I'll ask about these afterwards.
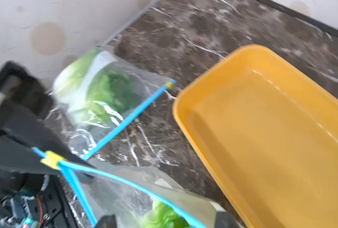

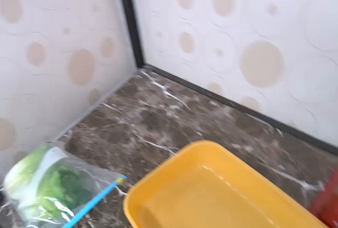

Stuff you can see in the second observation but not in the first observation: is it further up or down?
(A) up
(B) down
(A)
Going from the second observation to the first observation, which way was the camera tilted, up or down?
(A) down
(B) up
(A)
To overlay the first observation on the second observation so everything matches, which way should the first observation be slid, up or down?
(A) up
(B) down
(B)
